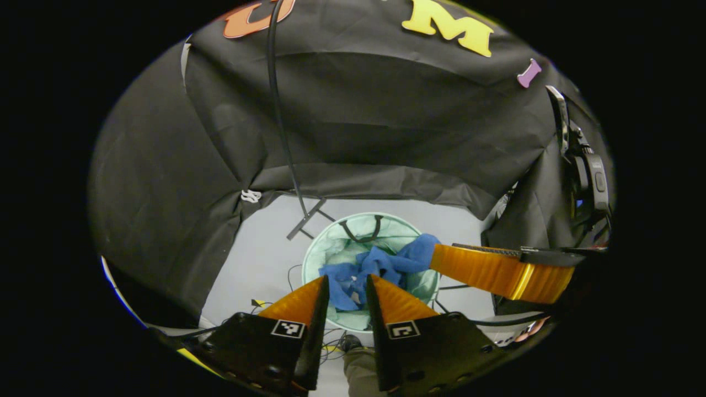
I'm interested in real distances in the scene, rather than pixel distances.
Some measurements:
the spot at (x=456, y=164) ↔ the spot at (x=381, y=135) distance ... 15.3 inches
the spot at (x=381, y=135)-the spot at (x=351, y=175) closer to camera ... the spot at (x=381, y=135)
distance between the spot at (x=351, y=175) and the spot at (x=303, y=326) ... 32.2 inches
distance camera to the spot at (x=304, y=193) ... 38.5 inches
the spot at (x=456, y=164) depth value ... 27.4 inches
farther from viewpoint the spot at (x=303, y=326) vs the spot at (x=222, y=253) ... the spot at (x=222, y=253)
